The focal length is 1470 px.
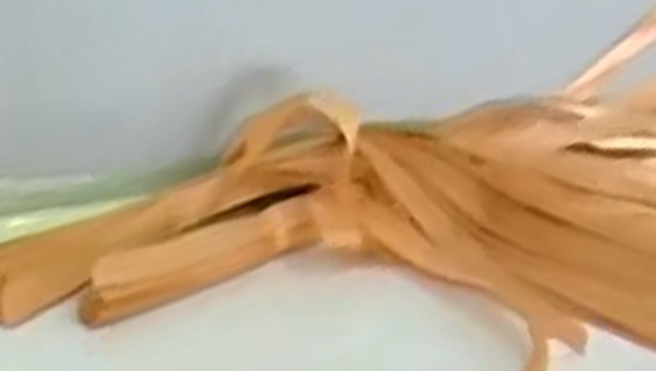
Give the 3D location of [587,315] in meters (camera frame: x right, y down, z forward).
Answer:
(0.138, 0.069, 0.786)

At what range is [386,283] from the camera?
2.557ft

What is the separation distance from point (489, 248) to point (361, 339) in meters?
0.118

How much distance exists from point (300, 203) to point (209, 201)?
2.20 inches

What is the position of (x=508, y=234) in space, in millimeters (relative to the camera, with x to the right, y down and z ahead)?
(102, 28, 832)

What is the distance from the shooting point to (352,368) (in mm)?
721

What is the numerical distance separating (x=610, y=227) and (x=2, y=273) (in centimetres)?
33.9

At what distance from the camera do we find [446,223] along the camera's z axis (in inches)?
32.63

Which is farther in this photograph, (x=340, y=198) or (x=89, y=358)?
(x=340, y=198)

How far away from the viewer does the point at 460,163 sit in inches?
33.58

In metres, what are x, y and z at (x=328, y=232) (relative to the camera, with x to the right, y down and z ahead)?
(0.001, 0.026, 0.800)

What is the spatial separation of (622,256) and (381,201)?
13.8 centimetres

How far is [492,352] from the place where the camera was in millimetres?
737

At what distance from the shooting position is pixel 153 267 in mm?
760

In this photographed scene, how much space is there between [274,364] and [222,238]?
94mm

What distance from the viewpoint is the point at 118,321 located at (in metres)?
0.746

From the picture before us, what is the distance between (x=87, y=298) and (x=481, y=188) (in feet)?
0.790

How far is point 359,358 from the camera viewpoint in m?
0.729

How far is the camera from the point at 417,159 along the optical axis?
84.5 cm
